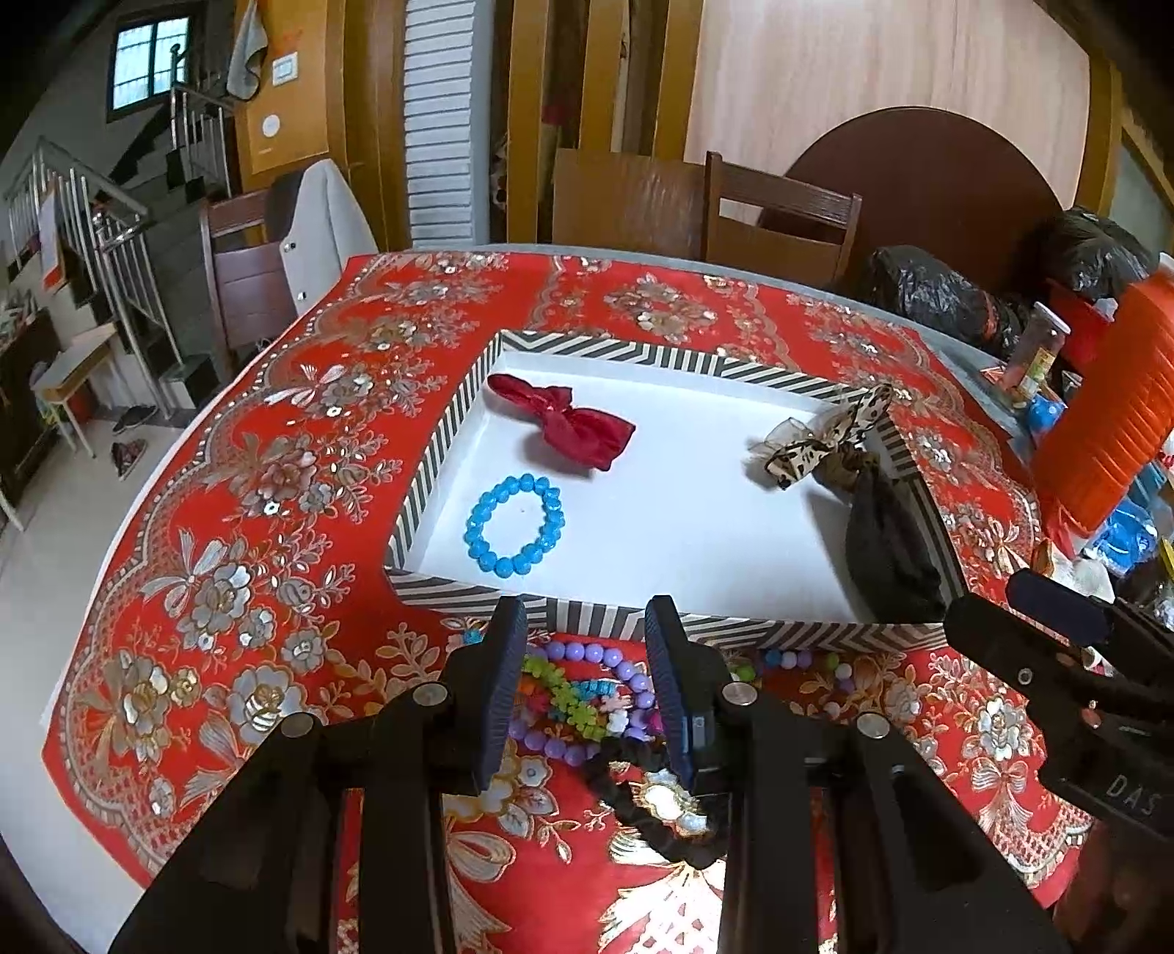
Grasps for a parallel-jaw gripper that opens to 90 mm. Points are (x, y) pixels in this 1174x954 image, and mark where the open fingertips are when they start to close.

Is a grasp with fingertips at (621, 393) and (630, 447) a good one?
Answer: No

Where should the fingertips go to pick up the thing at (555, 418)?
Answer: [[530, 484], [588, 402]]

